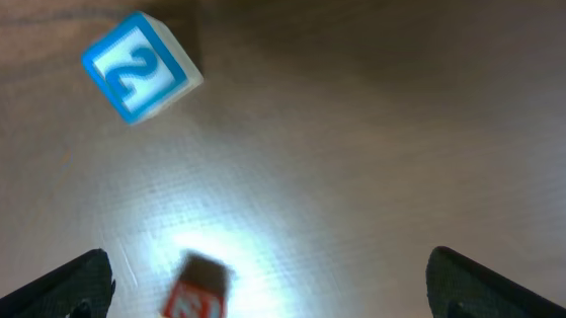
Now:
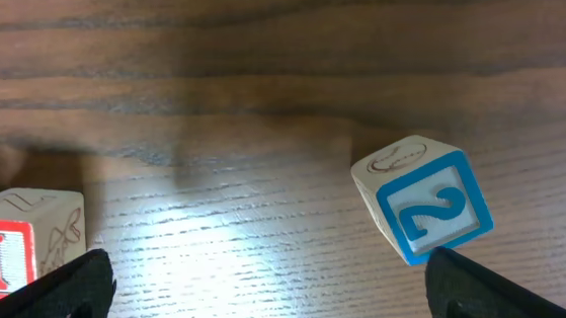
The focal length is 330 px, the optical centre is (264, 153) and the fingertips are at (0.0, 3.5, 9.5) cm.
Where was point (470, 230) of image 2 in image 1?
[170, 84]
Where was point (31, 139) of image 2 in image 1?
out of view
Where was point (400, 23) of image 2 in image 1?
out of view
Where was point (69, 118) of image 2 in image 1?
out of view
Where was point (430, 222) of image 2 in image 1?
[135, 81]
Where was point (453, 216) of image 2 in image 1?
[151, 73]
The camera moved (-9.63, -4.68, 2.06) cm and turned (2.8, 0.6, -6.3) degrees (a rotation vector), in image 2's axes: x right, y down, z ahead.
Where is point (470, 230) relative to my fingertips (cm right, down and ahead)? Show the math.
Match in image 1: (170, 84)
Lens distortion: small
Corrected for the turn = (170, 84) rotated by (-2.8, -0.6, 6.3) degrees = (174, 90)
Shift in x = 174 − 470 = -296 px
Pixels from centre = 174 − 264 = -90 px
Depth = (focal length × move right − pixels from centre × move ahead) ÷ shift = (330 × (-9.63) − (-90) × 2.06) ÷ (-296) = (-3177.9 − (-185.4)) ÷ (-296) = -2992.5 ÷ (-296) = 10.1 cm
Right of the camera = (x − centre x) × depth ÷ focal length = (470 − 264) × 10.1 ÷ 330 = 6.3 cm
Down from the camera = (y − centre y) × depth ÷ focal length = (230 − 153) × 10.1 ÷ 330 = 2.4 cm
From the fingertips = (right, down, depth) − fingertips = (6.3, 2.4, 10.1) − (0.0, 3.5, 9.5) = (6.3, -1.1, 0.6) cm
Would the fingertips close on that exact spot? no
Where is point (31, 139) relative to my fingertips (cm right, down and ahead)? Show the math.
Match in image 1: out of view, so can't triangulate
Estimated depth ≈ 12.9 cm
Right of the camera = (x − centre x) × depth ÷ focal length = (31 − 264) × 12.9 ÷ 330 = -9.1 cm
Down from the camera = (y − centre y) × depth ÷ focal length = (139 − 153) × 12.9 ÷ 330 = -0.5 cm
From the fingertips = (right, down, depth) − fingertips = (-9.1, -0.5, 12.9) − (0.0, 3.5, 9.5) = (-9.1, -4.0, 3.4) cm
Would the fingertips close on that exact spot? no
